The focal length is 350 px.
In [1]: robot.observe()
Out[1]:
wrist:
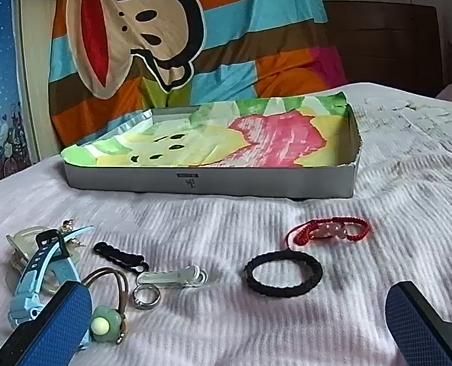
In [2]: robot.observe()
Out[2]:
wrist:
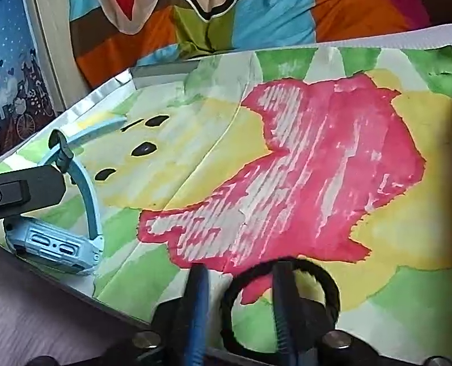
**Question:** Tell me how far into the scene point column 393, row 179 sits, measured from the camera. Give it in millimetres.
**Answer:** 187 mm.

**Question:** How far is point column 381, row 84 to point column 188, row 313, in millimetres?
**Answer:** 225 mm.

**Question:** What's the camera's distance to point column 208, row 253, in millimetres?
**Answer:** 178 mm.

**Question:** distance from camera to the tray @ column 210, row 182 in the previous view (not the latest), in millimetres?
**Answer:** 341 mm.

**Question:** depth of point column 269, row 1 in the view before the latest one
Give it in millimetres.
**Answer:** 1426 mm.

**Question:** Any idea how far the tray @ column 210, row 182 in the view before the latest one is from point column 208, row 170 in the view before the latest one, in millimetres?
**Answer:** 14 mm.

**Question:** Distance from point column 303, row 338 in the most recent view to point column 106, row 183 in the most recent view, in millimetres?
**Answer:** 207 mm.

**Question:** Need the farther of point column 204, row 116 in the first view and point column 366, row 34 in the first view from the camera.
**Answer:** Point column 366, row 34 in the first view.

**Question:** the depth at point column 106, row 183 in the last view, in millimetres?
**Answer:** 253 mm.

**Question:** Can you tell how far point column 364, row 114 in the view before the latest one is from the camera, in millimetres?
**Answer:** 498 mm.

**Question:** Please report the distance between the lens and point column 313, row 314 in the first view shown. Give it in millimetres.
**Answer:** 184 mm.

